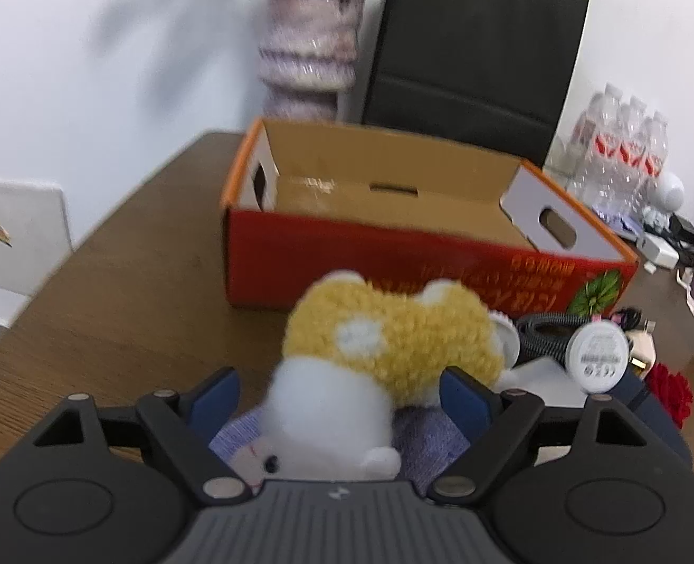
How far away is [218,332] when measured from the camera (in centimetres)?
23.1

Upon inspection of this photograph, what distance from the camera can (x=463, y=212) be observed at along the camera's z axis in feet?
1.430

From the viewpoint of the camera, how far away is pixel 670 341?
0.310m

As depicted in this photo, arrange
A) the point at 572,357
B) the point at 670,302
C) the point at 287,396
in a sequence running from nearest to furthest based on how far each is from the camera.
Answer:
the point at 287,396, the point at 572,357, the point at 670,302

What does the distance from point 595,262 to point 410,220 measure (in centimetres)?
19.1

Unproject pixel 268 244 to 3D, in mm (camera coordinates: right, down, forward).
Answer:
(-44, -21, 217)

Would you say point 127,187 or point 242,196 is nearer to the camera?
point 242,196

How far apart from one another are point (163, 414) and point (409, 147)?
1.315 ft

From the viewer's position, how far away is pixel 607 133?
1.644 ft

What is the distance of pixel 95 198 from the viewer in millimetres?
651

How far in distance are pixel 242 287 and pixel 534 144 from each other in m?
0.432

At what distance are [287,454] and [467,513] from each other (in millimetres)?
89

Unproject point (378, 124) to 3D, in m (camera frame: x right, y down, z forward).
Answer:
(0.039, -0.198, 0.467)

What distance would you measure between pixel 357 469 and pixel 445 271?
15.1 cm

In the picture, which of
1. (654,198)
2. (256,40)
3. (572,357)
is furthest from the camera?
(654,198)

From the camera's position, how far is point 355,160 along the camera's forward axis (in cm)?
42.3

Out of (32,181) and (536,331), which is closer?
(536,331)

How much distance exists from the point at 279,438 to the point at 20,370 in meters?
0.169

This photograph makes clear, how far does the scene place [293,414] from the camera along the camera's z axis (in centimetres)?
13.7

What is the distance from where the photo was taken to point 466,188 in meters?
0.459

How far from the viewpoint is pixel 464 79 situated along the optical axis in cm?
43.2

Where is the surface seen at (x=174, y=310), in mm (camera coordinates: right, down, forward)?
(-111, 19, 238)

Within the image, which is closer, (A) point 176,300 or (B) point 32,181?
(A) point 176,300
